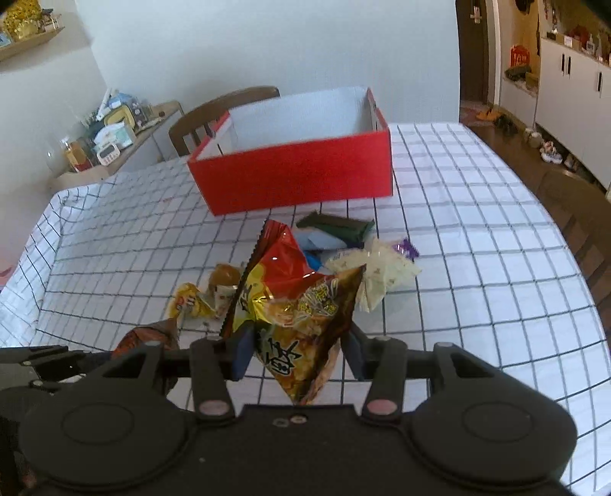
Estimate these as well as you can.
**Along the viewing direction, how far away is the red-and-yellow chip bag at pixel (293, 301)?**
13.9 cm.

**How far would I have to move to get from the red-and-yellow chip bag at pixel (293, 301) to the checked tablecloth at pixel (477, 244) in a straight line?**
It comes to 27.6 cm.

**Say which is more distant from the camera: the checked tablecloth at pixel (477, 244) or the spot at (199, 85).**
I think the spot at (199, 85).

**Guess how far the spot at (419, 34) is from the lens.**
About 81.3 cm.

**Say whether the spot at (225, 396) is located less than 2.6 cm from the camera that shot this. Return a boolean.**
False

